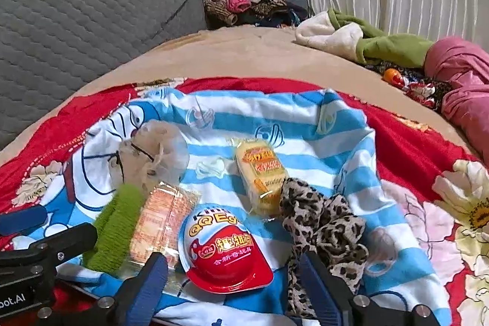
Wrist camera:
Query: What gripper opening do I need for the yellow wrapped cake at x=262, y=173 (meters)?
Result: 0.039 meters
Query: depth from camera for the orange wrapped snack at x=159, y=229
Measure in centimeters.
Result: 16.1 centimeters
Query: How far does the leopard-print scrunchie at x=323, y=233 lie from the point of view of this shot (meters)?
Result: 0.142 meters
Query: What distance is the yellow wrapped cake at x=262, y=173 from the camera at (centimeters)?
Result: 19.5 centimeters
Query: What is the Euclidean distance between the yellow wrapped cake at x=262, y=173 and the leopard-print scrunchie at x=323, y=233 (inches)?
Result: 3.0 inches
